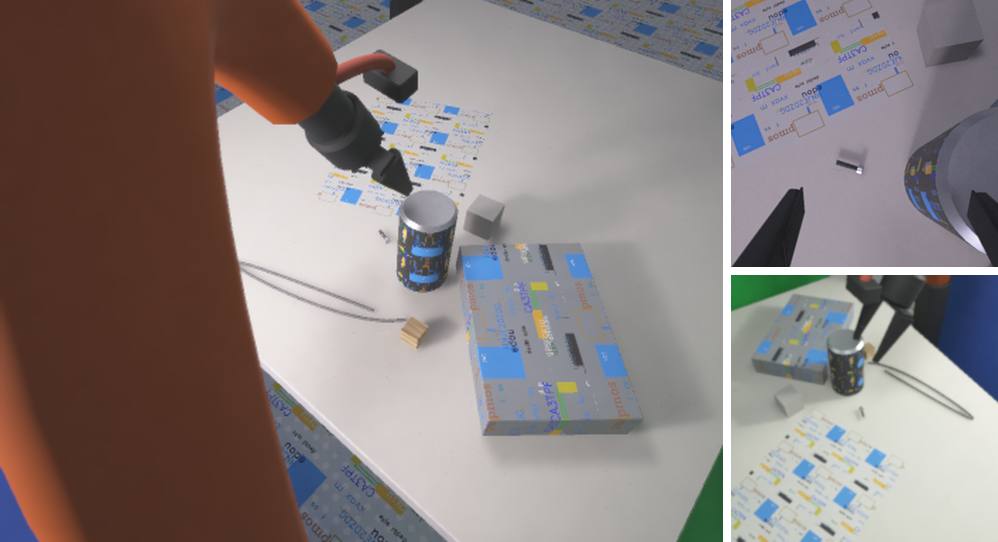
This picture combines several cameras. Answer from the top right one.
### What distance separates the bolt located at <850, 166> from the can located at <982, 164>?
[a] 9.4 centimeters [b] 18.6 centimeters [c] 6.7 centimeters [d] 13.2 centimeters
d

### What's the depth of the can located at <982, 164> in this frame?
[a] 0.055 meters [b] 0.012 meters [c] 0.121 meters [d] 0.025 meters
c

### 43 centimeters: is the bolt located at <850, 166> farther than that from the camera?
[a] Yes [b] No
b

